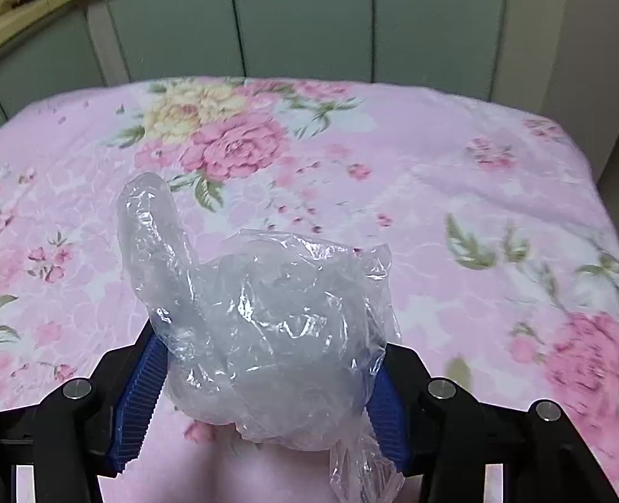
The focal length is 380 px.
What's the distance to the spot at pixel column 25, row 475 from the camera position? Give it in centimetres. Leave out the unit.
13.2
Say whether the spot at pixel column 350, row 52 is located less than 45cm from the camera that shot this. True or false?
false
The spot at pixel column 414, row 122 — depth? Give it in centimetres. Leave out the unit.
30.3
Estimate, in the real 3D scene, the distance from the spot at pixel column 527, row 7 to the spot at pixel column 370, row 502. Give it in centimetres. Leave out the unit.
102.9
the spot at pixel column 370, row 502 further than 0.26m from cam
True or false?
false
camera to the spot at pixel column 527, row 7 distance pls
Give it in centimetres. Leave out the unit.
68.4
